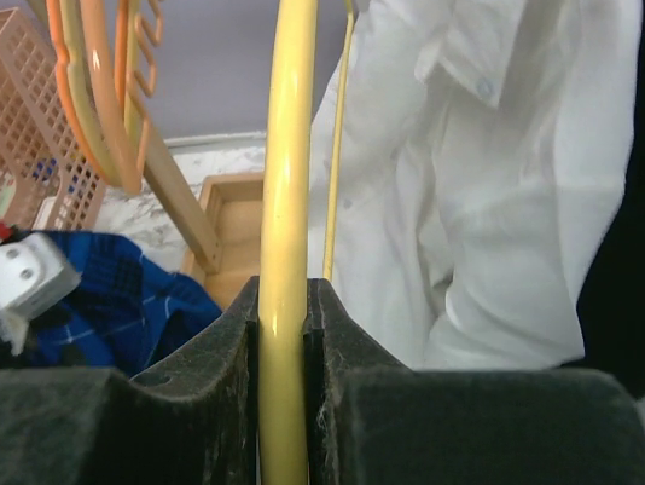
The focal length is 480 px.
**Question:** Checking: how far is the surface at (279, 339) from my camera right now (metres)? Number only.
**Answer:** 0.103

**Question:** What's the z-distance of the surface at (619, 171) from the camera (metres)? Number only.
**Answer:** 0.194

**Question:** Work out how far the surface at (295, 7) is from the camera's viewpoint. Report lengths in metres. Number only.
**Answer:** 0.125

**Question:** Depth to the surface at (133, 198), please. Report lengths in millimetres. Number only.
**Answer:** 787

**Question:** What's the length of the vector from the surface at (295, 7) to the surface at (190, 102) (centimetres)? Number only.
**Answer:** 69.3

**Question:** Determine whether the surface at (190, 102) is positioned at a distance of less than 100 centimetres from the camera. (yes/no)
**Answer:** yes

